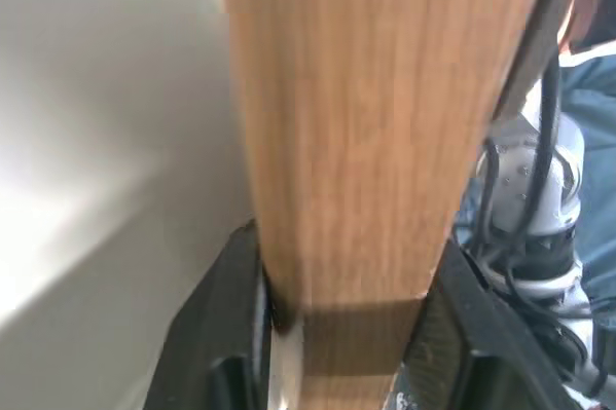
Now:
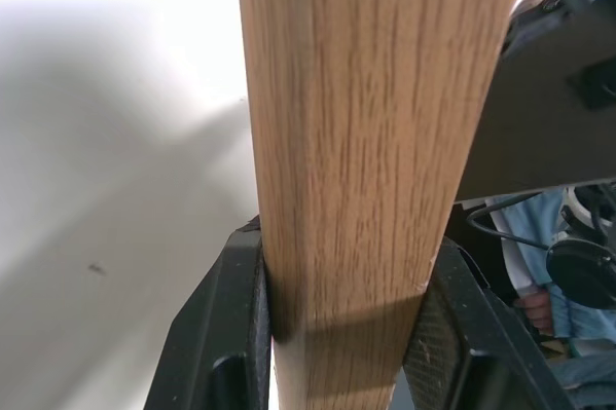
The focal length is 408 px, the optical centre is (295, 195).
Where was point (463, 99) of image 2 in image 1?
moved
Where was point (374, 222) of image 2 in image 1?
moved
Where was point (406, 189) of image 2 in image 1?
moved
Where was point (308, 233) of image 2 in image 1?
moved
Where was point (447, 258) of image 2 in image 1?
on the gripper
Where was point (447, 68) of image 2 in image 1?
moved
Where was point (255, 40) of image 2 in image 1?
moved
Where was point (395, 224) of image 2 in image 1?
moved
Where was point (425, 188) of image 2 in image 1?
moved
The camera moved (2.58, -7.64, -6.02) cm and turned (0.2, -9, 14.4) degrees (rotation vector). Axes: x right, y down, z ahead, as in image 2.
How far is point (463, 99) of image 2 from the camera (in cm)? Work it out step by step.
Match in image 1: it moved, so can't triangulate
Depth by eye ≈ 5.5 cm
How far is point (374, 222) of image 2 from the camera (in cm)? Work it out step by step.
Match in image 1: it moved, so can't triangulate
Depth by eye ≈ 6.1 cm
